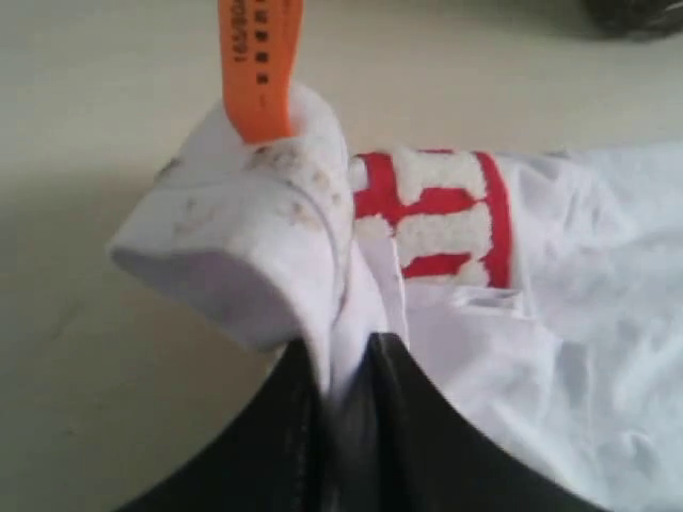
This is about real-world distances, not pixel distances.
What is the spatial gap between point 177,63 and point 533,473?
0.246 m

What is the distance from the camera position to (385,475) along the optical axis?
94 mm

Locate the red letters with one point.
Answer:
[438, 219]

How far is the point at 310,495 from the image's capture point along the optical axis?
85mm

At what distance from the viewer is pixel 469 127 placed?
316mm

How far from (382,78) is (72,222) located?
18.0 centimetres

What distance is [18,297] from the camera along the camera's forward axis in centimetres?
20.4

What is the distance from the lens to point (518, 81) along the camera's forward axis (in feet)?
1.127

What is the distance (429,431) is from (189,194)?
0.068 m

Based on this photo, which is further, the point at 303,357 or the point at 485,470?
the point at 303,357

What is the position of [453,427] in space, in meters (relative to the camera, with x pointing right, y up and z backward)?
(0.017, -0.029, -0.078)

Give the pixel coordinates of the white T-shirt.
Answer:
(598, 321)

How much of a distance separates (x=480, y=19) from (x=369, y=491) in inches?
12.75

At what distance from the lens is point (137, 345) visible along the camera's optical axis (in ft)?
0.699

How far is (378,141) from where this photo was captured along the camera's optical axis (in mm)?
289

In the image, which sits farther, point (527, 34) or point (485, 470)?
point (527, 34)

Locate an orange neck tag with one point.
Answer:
(259, 65)

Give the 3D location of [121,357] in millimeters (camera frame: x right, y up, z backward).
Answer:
(-86, -50, -210)

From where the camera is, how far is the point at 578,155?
0.338 metres
